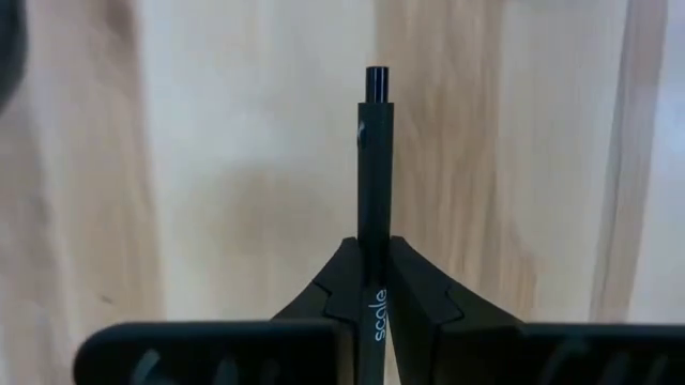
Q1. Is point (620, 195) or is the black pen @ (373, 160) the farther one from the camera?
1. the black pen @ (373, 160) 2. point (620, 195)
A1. 2

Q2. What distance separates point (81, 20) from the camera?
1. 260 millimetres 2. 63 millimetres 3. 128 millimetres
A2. 3

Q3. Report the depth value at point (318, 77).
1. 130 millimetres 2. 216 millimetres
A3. 1

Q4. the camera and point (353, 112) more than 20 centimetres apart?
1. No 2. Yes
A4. 1

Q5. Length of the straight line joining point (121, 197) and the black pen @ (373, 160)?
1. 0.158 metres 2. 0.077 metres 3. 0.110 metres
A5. 3

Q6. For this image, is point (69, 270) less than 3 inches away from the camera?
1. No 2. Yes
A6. 1

